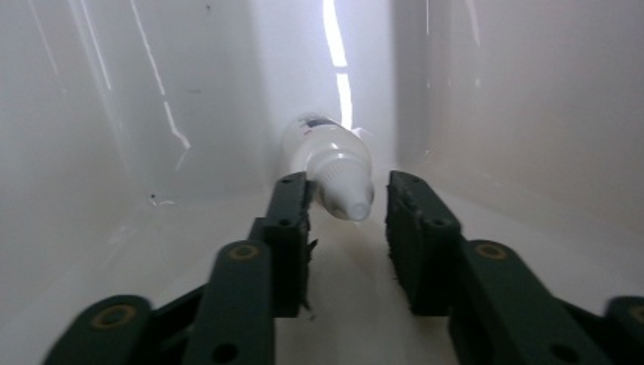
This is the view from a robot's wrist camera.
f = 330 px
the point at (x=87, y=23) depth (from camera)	13.6 cm
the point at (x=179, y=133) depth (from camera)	15.5 cm
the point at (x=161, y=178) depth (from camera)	15.9 cm
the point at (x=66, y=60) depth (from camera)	13.8 cm
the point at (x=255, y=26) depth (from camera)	14.7 cm
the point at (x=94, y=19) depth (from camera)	13.6 cm
